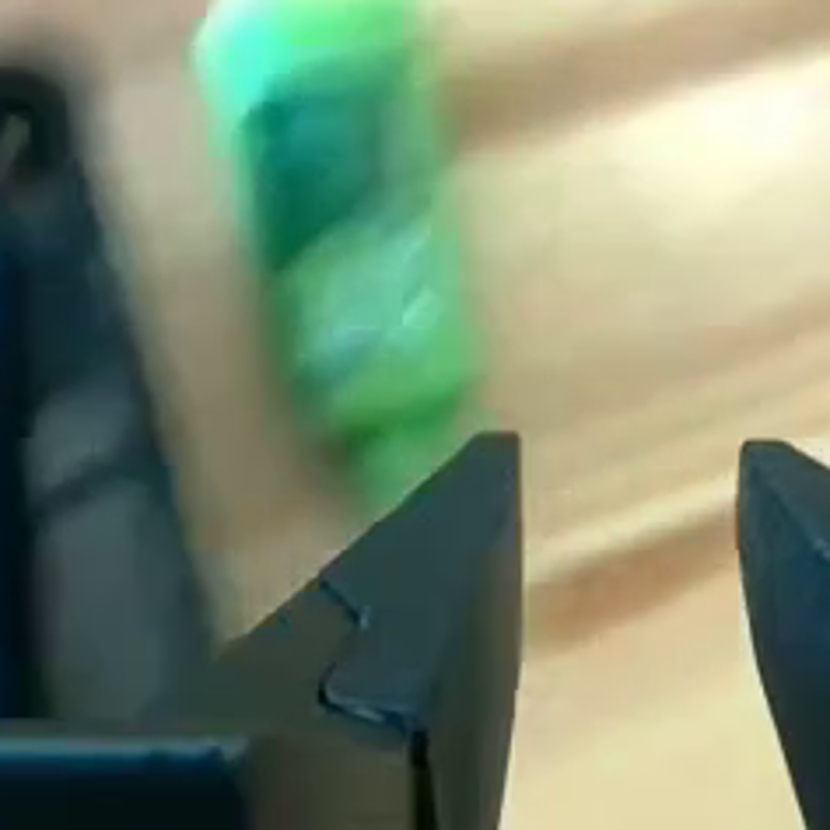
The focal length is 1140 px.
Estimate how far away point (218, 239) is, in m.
0.222
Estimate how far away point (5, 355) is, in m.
0.206
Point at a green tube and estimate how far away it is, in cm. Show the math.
Location: (330, 211)
Opposite edges: (252, 259), (457, 213)
Size in the image = sqrt((457 - 252)^2 + (259 - 213)^2) = 210 px
Real size: about 3.8 cm
Distance from the camera = focal length * real size / size in the image = 1140 * 3.8 / 210 = 20.6 cm
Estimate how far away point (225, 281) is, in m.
0.223
